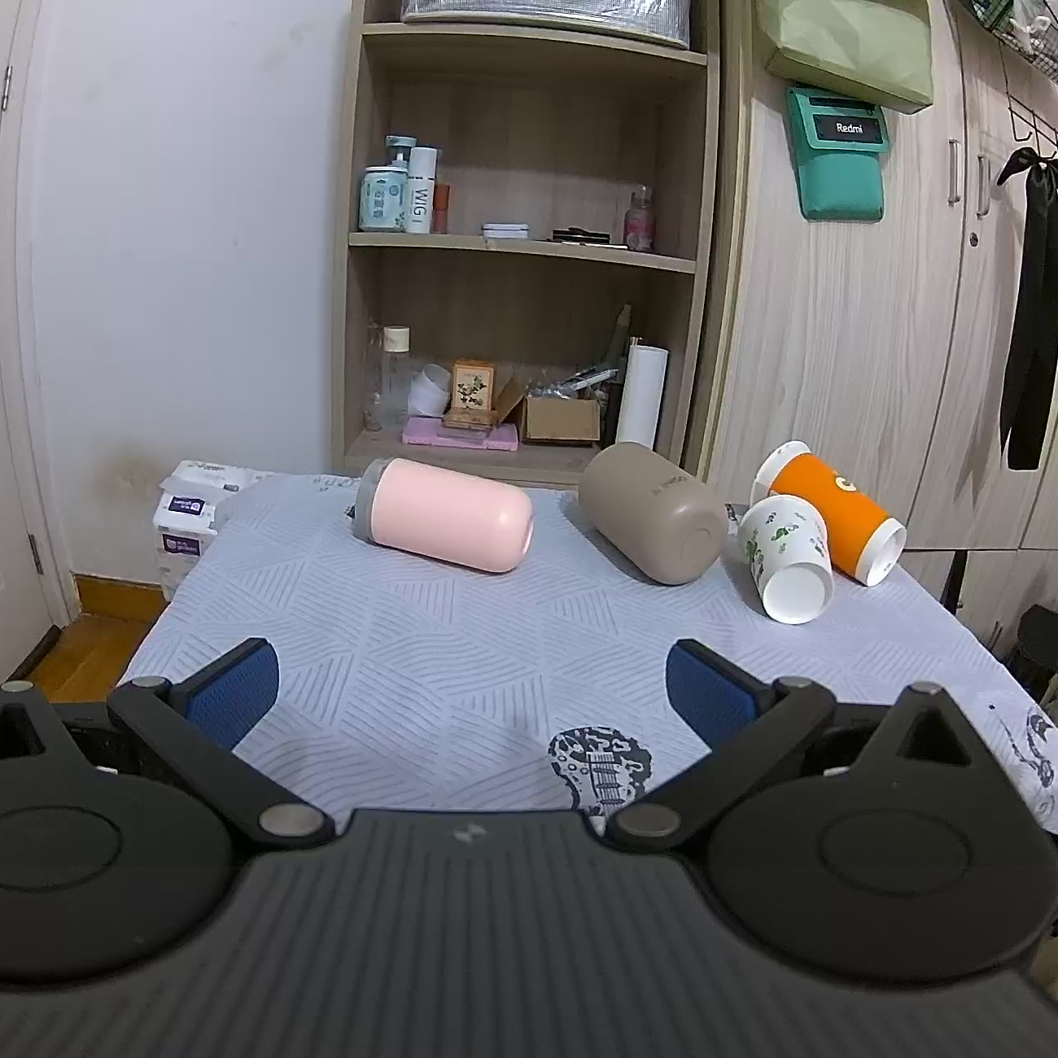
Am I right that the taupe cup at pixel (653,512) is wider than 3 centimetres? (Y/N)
Y
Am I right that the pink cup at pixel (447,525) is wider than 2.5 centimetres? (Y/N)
Y
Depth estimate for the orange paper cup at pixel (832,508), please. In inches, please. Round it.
I'd estimate 17 inches.
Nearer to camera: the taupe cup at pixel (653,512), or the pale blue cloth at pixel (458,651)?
Should be the pale blue cloth.
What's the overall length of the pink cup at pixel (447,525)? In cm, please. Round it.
I'd say 12 centimetres.
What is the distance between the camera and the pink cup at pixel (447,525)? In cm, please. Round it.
40 centimetres or so.
